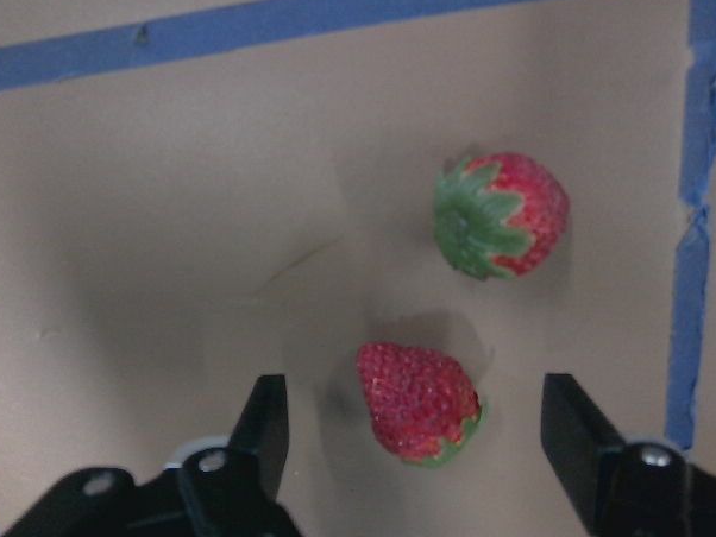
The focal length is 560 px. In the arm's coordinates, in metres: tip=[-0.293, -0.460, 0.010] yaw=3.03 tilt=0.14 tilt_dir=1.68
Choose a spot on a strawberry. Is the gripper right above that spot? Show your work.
Strawberry: pixel (501, 208)
Spot straight below the gripper: (414, 403)
Gap right in the image ≈ 0.017 m
Gap up in the image ≈ 0.061 m
Image right, in the arm's axes = (cos(yaw), sin(yaw)) = (cos(3.03), sin(3.03)) = (-0.994, 0.111)
Image up, in the arm's axes = (-sin(yaw), cos(yaw)) = (-0.111, -0.994)
Move = gap right * image right + gap up * image up = 0.017 * (-0.994, 0.111) + 0.061 * (-0.111, -0.994) = (-0.024, -0.059) m
Goal = tip + move = (-0.293, -0.460) + (-0.024, -0.059) = (-0.317, -0.519) m
Length of the move = sqrt((-0.024)^2 + (-0.059)^2) = 0.064 m
Lined up (within 0.02 m)? 0.064 >= 0.02, so no
